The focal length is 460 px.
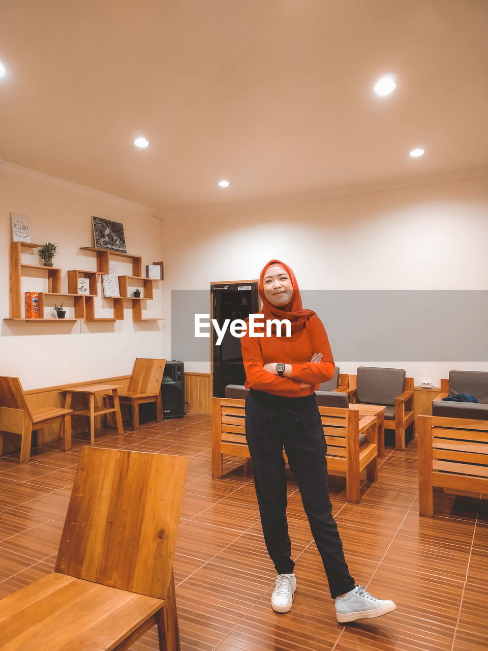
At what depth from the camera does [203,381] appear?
750 centimetres

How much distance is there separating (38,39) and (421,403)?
544 cm

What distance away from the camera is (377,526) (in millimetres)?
3324

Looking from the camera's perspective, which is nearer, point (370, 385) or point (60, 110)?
point (60, 110)

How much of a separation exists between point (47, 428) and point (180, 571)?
3704 mm

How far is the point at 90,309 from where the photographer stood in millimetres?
6246

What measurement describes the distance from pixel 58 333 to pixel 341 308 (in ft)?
12.5

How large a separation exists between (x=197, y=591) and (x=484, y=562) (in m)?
1.74

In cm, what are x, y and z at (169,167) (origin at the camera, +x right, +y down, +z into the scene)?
(-90, -189, 553)

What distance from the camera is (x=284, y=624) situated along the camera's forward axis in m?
2.22

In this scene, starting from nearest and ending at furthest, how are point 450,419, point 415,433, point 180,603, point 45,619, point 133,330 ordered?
point 45,619 < point 180,603 < point 450,419 < point 415,433 < point 133,330

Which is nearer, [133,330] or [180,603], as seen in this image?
[180,603]

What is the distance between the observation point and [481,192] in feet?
18.4

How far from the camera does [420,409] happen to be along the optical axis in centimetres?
591

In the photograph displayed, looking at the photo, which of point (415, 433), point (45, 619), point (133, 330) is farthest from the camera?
point (133, 330)

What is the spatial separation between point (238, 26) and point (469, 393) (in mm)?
4451

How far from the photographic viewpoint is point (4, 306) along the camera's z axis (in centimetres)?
528

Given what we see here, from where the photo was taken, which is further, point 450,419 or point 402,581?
point 450,419

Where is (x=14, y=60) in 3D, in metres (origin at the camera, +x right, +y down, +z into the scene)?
(-1.63, -1.87, 3.27)

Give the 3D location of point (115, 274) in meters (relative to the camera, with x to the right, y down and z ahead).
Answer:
(-1.89, -0.75, 6.81)

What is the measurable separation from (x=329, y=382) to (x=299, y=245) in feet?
6.73

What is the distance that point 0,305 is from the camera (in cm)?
524

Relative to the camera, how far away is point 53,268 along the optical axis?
562 centimetres
